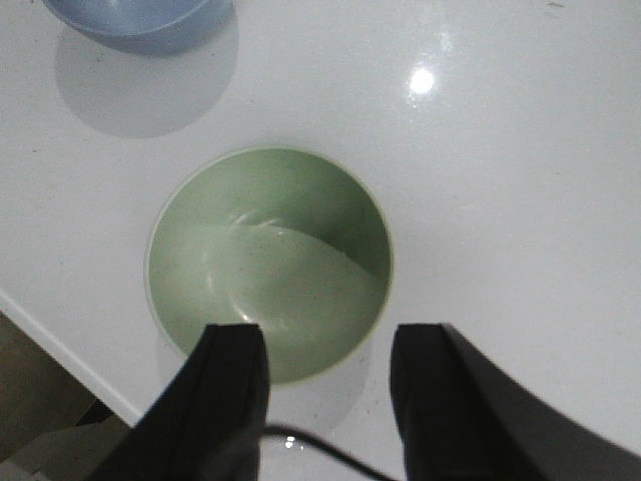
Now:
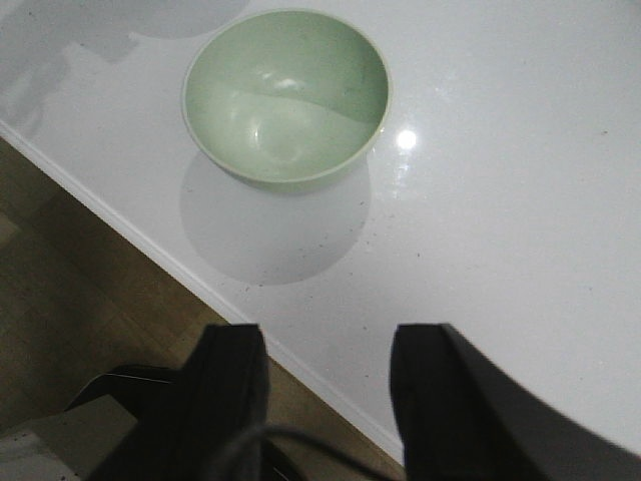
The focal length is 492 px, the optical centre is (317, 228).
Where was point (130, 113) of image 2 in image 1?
[96, 238]
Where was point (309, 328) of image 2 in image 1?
out of view
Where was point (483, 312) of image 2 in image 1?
out of view
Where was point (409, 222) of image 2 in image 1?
hidden
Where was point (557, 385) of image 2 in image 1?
out of view
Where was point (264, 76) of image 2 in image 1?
[247, 209]
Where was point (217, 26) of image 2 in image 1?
[194, 118]
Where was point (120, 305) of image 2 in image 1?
hidden
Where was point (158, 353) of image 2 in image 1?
hidden
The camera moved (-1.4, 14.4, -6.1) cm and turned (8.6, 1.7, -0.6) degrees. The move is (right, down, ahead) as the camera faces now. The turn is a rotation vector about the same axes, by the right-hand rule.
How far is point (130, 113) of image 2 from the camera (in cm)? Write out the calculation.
Match in image 1: (96, 238)
Lens distortion: small
Without the rotation = (96, 238) rotated by (-8.6, -1.7, 0.6) degrees = (74, 311)
Shift in y = 311 − 113 = 198 px
Pixels from centre = 311 − 228 = 83 px
Depth = (focal length × move down − pixels from centre × move ahead) / shift = (492 × 14.4 − 83 × (-6.1)) / 198 = (7084.8 − (-506.3)) / 198 = 7591.1 / 198 = 38.3 cm
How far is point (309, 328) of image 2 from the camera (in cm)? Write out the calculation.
Match in image 1: out of view, so can't triangulate
Depth by eye ≈ 32.0 cm
